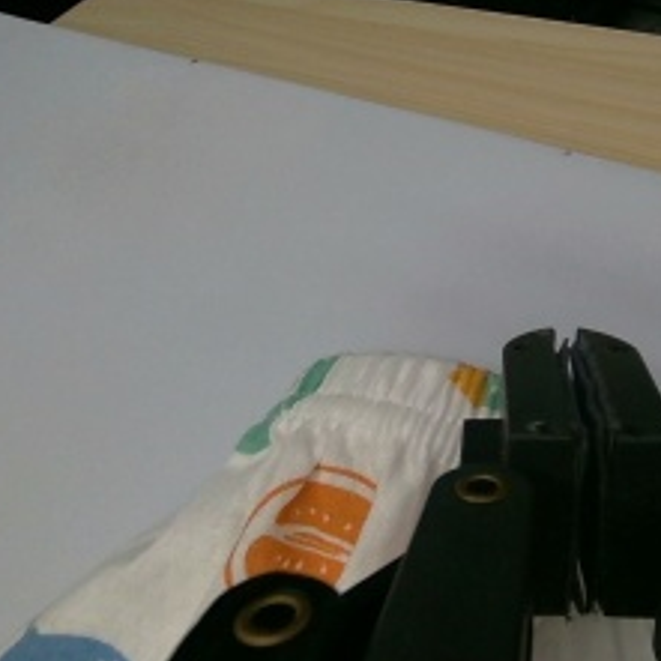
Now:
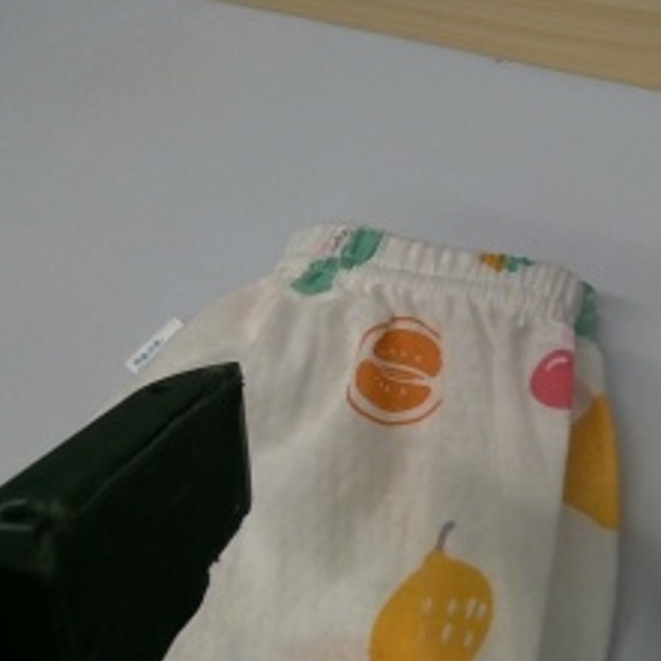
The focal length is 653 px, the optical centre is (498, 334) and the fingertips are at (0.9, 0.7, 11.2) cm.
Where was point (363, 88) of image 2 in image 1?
[401, 183]
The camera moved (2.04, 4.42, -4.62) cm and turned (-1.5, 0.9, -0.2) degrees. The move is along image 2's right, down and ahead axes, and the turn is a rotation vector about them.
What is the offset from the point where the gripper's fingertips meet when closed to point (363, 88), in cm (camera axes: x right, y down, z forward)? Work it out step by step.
In image 1: (401, 183)
Lens distortion: small
Corrected for the turn = (401, 183) rotated by (1.5, -0.9, 0.2) degrees = (390, 164)
Shift in y = 164 - 88 = 76 px
Pixels from centre = 164 - 334 = -170 px
Depth = (focal length * move down - pixels from centre * move ahead) / shift = (653 * 4.42 - (-170) * (-4.62)) / 76 = (2886.26 - 785.4) / 76 = 2100.86 / 76 = 27.6 cm
Right of the camera = (x - centre x) * depth / focal length = (363 - 498) * 27.6 / 653 = -5.7 cm
Down from the camera = (y - centre y) * depth / focal length = (88 - 334) * 27.6 / 653 = -10.4 cm
From the fingertips = (right, down, depth) - fingertips = (-5.7, -10.4, 27.6) - (0.9, 0.7, 11.2) = (-6.6, -11.1, 16.4) cm
Between the fingers? no
